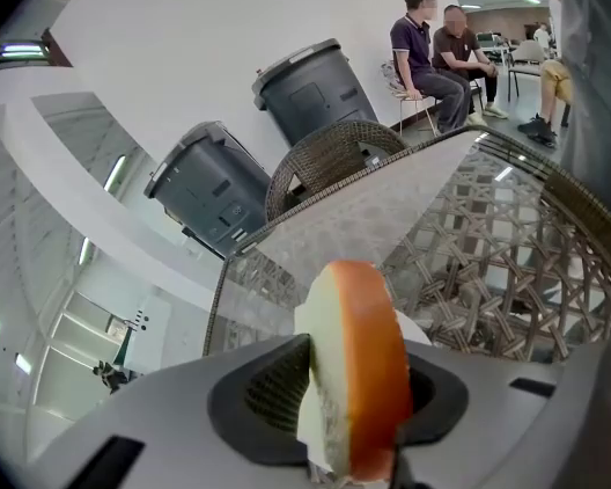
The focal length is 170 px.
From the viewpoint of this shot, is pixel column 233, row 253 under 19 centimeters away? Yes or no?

no

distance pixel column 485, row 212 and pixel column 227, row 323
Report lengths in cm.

42.1 centimeters

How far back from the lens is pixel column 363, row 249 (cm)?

22.0 centimeters

